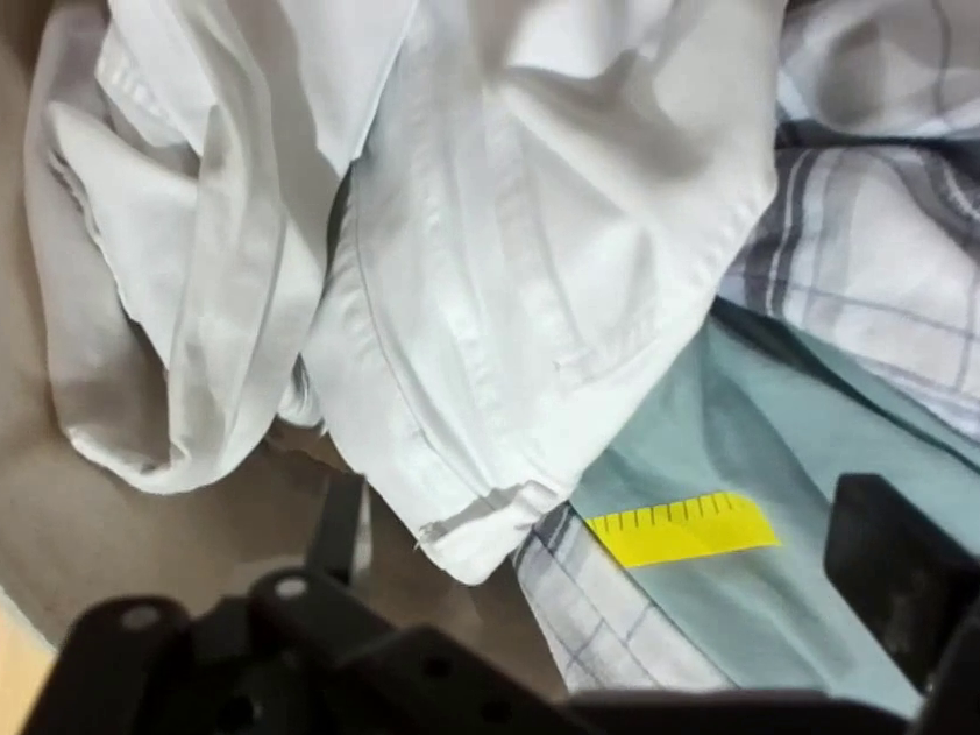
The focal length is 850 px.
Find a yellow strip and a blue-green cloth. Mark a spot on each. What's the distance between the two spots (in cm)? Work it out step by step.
Yellow strip: pixel (683, 529), depth ≈ 26.9 cm
Blue-green cloth: pixel (771, 424), depth ≈ 24.7 cm
Gap across the image ≈ 3.8 cm
Depth gap = 26.9 - 24.7 = 2.2 cm
Straight-line distance = sqrt(gap across the image^2 + depth gap^2) = sqrt(3.8^2 + 2.2^2) = 4.4 cm
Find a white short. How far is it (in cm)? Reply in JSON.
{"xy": [509, 256], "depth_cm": 25.4}
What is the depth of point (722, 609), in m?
0.264
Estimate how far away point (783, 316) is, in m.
0.236
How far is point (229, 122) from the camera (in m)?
0.237
